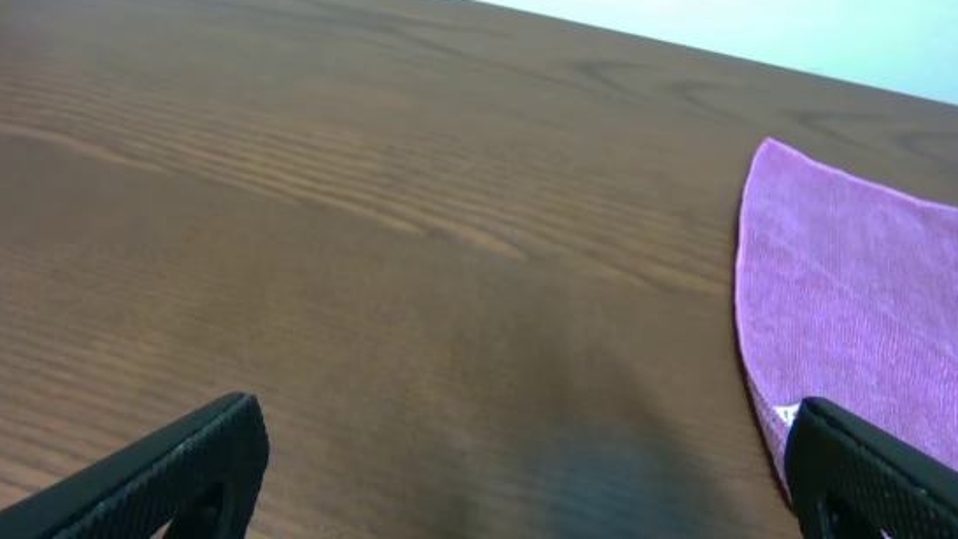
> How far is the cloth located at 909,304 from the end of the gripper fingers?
approximately 34 cm
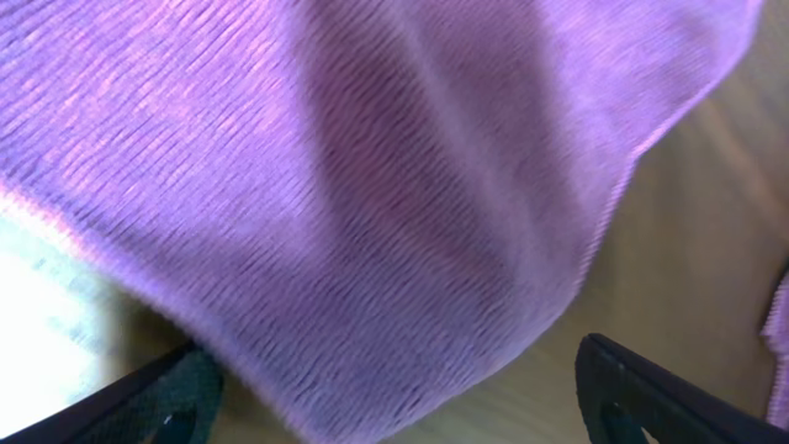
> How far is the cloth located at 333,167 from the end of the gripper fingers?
approximately 5 cm
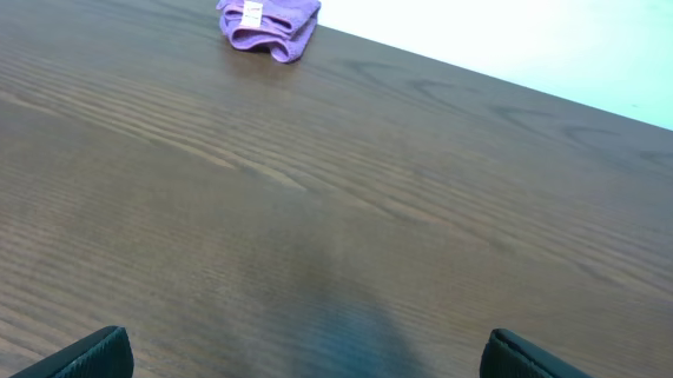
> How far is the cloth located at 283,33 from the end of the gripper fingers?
approximately 42 cm
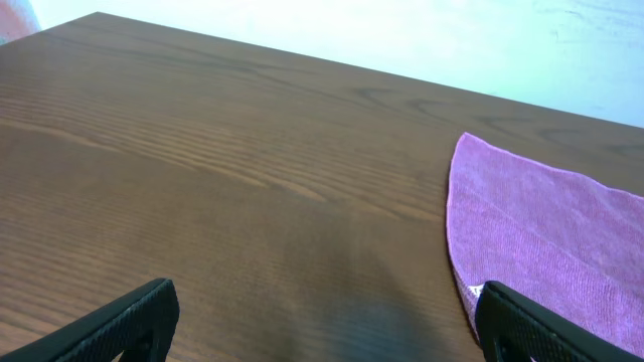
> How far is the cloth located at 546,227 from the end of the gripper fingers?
approximately 34 cm
